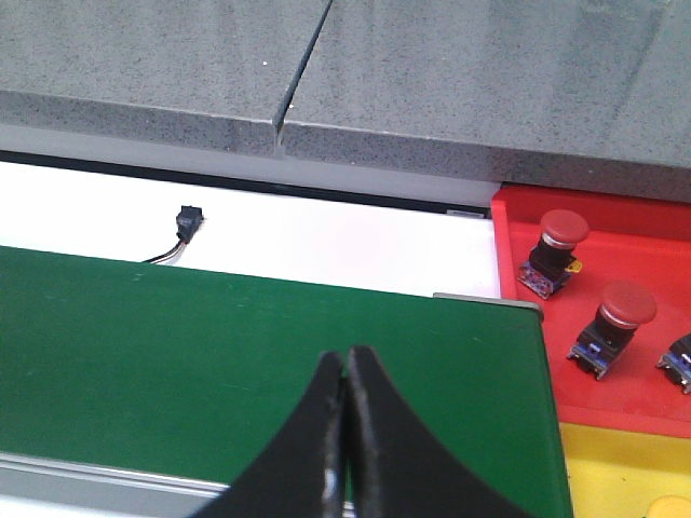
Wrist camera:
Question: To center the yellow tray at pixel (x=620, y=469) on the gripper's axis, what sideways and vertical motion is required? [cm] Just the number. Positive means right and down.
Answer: 18.7, 20.2

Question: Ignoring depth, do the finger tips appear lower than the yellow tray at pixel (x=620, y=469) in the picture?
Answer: no

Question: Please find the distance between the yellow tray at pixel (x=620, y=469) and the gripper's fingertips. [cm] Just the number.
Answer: 33.7

